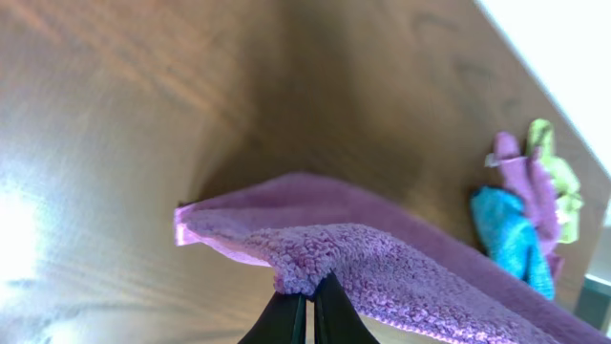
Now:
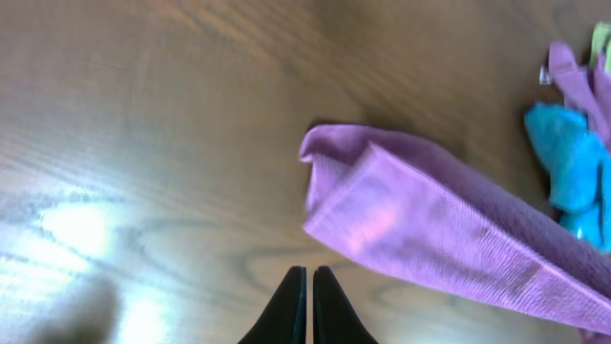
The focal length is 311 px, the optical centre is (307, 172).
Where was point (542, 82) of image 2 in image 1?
[487, 165]
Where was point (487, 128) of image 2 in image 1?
[438, 207]
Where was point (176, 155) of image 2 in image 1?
[108, 231]
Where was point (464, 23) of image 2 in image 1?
[427, 108]
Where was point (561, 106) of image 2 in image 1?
[503, 191]
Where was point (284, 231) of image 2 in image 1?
[226, 313]
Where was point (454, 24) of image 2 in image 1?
[419, 108]
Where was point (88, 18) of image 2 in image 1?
[13, 68]
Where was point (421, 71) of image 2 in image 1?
[384, 151]
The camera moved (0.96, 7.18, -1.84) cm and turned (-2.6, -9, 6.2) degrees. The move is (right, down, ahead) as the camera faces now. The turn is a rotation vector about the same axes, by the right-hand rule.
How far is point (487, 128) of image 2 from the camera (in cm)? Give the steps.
In image 1: (438, 207)
Lens distortion: small
Corrected for the turn = (438, 207) rotated by (2.6, 9, -6.2) degrees = (502, 177)
Shift in y = 177 − 128 = 49 px
Pixels from centre = 177 − 172 = 5 px
Depth = (focal length × move down − pixels from centre × move ahead) ÷ shift = (311 × 7.18 − 5 × (-1.84)) ÷ 49 = (2232.98 − (-9.2)) ÷ 49 = 2242.18 ÷ 49 = 45.8 cm
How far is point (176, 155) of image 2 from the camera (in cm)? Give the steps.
In image 1: (108, 231)
Lens distortion: small
Corrected for the turn = (108, 231) rotated by (2.6, 9, -6.2) degrees = (178, 229)
Shift in y = 229 − 155 = 74 px
Pixels from centre = 229 − 172 = 57 px
Depth = (focal length × move down − pixels from centre × move ahead) ÷ shift = (311 × 7.18 − 57 × (-1.84)) ÷ 74 = (2232.98 − (-104.88)) ÷ 74 = 2337.86 ÷ 74 = 31.6 cm
